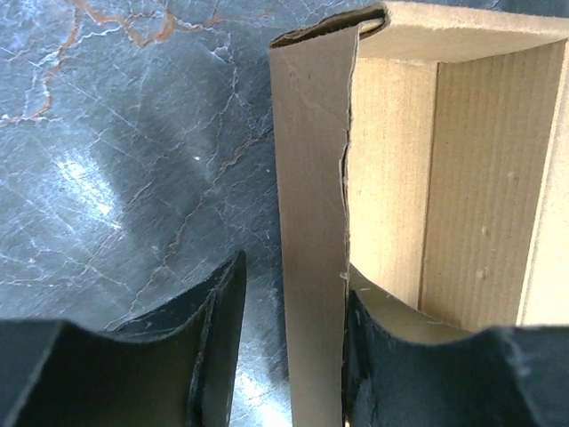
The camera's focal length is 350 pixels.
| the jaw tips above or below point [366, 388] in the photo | above |
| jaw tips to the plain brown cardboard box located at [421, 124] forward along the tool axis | 51 mm |
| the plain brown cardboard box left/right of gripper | right |
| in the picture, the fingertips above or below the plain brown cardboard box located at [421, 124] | below |
